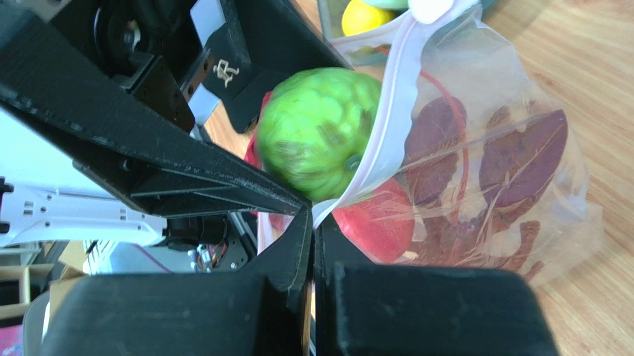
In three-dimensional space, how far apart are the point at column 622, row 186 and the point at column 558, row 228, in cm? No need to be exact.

8

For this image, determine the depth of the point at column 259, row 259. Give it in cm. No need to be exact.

9

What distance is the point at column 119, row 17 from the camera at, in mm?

130

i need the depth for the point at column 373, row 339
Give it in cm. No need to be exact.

3

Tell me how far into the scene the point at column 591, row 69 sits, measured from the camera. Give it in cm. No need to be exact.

34

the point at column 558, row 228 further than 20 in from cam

No.

